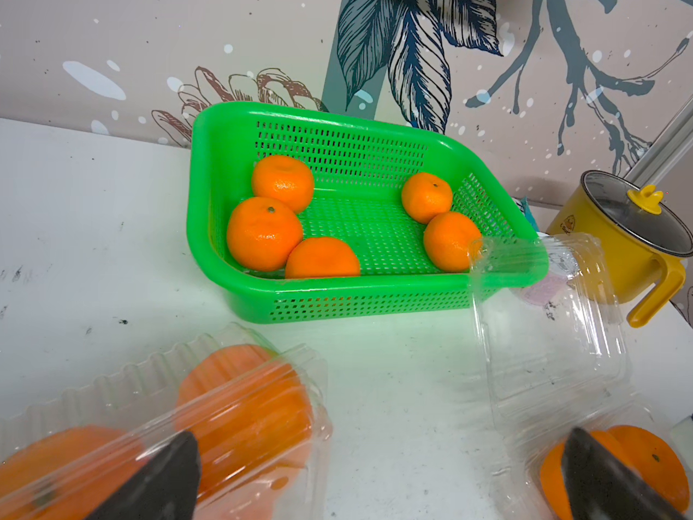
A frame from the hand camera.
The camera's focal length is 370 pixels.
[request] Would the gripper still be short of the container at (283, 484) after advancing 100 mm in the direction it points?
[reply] nope
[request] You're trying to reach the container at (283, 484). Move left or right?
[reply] left
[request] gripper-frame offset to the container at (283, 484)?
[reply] left: 44 mm, down: 87 mm, forward: 43 mm
